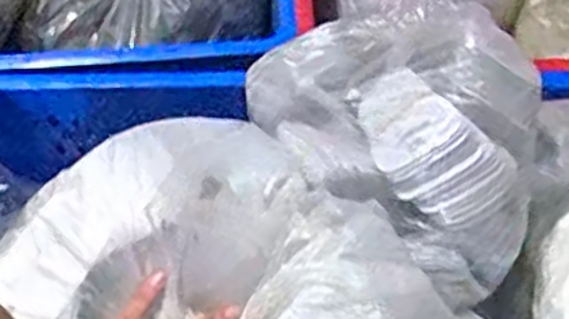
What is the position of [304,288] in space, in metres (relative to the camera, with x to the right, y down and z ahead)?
(0.012, 0.078, 0.498)

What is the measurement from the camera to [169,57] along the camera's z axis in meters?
0.856

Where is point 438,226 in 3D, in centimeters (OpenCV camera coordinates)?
(10.7, 4.7, 57.9)

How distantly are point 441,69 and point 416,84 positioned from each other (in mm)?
21

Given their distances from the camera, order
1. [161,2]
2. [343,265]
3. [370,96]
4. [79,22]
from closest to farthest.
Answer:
[343,265]
[370,96]
[161,2]
[79,22]

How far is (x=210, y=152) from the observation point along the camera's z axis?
622 mm

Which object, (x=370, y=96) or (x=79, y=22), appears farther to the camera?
(x=79, y=22)

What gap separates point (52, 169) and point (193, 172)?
316 millimetres

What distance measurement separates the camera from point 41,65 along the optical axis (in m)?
0.842

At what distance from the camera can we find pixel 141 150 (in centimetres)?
60.2

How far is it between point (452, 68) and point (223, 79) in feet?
0.904

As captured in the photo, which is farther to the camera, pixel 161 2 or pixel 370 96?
pixel 161 2

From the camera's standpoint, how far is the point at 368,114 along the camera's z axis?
0.625m

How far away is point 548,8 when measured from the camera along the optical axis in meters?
1.091

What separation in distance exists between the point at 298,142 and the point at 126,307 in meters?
0.198

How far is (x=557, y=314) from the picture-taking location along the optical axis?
0.597 metres

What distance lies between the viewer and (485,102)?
590 mm

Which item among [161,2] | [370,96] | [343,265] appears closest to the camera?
[343,265]

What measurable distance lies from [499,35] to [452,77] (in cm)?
5.3

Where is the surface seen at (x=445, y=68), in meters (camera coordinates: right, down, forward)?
(0.119, -0.067, 0.613)

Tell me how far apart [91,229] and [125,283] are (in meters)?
0.044

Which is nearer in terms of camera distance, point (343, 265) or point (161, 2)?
point (343, 265)

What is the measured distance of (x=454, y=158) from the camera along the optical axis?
1.881ft
